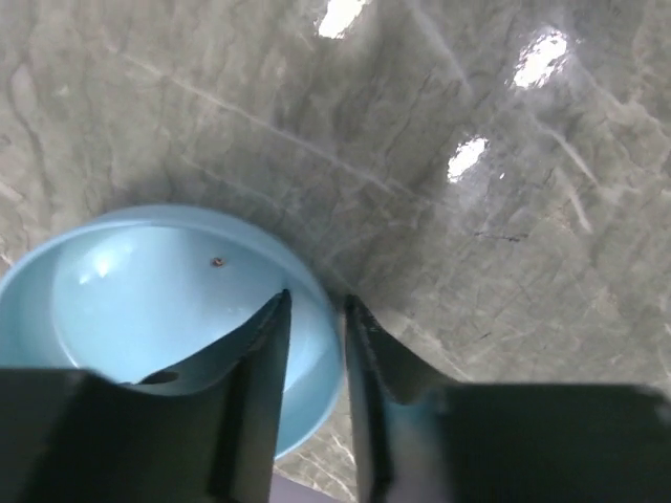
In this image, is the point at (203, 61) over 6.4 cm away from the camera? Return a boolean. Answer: True
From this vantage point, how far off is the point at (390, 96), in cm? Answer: 10.7 cm
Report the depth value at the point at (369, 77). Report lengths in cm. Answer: 10.5 cm
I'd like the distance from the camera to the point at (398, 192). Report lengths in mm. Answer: 123 mm
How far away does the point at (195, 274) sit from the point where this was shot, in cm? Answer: 14.5 cm
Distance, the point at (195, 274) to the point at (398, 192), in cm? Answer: 7.6 cm
